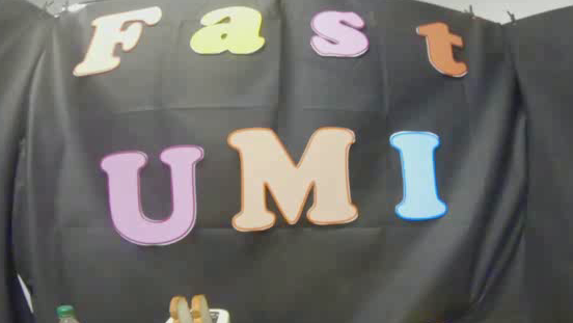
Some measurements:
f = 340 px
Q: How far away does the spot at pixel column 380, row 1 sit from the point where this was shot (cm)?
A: ~119.2 cm.
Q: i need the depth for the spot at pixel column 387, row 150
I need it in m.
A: ~1.018 m.
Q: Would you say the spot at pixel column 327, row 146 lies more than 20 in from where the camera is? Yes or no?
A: Yes.
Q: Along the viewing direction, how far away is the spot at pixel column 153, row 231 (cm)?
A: ~89.6 cm.
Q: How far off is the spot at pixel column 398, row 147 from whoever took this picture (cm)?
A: ~102.0 cm.
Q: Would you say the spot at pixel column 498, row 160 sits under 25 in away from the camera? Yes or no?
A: No.
